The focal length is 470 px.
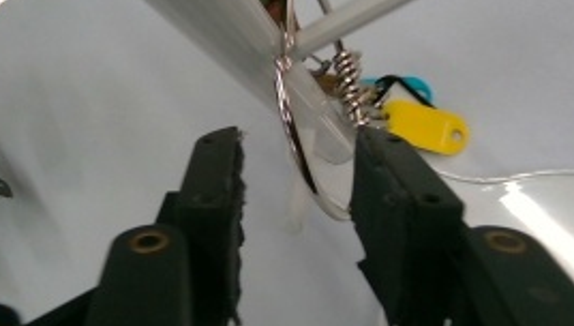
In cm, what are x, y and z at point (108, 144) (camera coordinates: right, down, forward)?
(-12.5, -1.3, 31.9)

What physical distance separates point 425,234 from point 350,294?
187 millimetres

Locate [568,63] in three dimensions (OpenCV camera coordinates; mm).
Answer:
(141, -50, 239)

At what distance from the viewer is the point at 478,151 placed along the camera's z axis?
24.5 cm

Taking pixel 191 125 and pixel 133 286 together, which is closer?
pixel 133 286

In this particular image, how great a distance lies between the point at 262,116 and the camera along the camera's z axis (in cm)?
28.6

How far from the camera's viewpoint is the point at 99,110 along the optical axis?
32.6 centimetres

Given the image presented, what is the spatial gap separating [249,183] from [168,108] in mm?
80

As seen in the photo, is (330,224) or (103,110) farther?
(103,110)

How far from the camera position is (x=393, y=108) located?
24.9 centimetres

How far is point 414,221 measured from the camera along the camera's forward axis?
75 millimetres

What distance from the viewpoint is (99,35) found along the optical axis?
1.108ft

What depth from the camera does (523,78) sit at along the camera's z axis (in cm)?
24.4

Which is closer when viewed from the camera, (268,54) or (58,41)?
(268,54)

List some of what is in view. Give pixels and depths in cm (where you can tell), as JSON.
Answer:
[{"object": "yellow plastic tag", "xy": [429, 127], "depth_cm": 24.4}, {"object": "thin bright metal key ring", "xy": [290, 114]}]

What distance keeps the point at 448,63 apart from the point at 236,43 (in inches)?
6.92

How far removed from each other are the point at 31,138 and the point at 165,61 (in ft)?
0.411

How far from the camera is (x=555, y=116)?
0.778 ft
